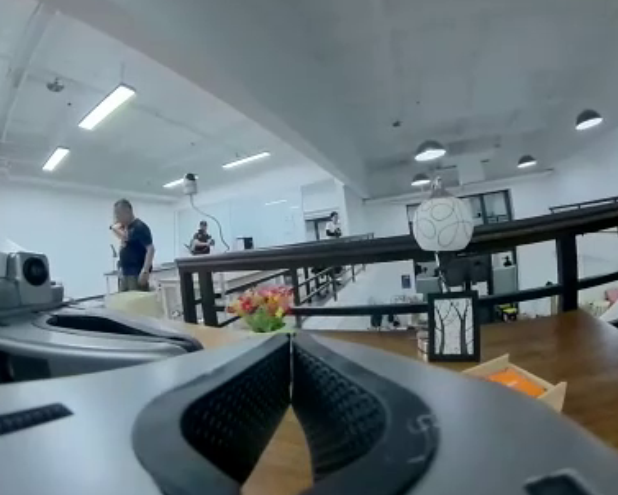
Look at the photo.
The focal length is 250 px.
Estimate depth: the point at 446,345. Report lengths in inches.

Somewhere near 19.5 inches.

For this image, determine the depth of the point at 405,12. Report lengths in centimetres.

It's roughly 193.5 centimetres from the lens.

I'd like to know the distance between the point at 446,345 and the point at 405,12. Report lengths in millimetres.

Estimated: 3209 millimetres.

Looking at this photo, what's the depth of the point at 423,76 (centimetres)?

Roughly 304.0 centimetres.

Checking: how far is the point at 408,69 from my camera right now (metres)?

It's roughly 2.906 metres from the lens.

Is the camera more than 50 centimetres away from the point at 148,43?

Yes.

